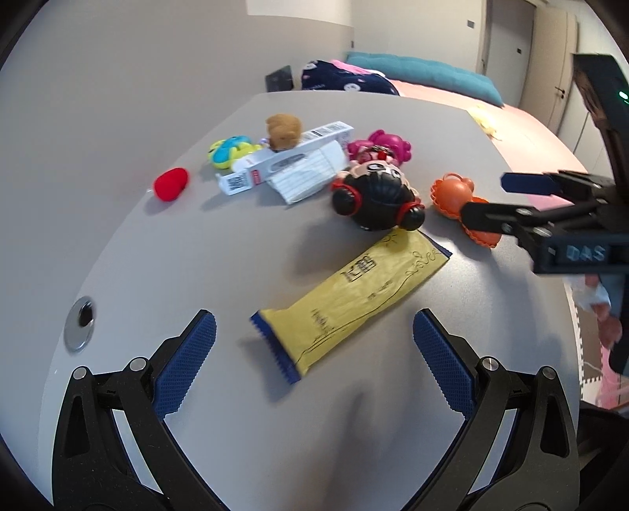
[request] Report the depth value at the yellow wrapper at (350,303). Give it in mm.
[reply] 133mm.
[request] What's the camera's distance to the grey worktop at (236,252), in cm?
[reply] 18.5cm.
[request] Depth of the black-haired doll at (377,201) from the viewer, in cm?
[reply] 15.4cm.
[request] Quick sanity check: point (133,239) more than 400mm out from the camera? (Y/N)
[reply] N.
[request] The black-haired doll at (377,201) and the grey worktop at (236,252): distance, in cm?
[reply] 11.3cm.
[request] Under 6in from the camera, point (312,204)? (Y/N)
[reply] N.
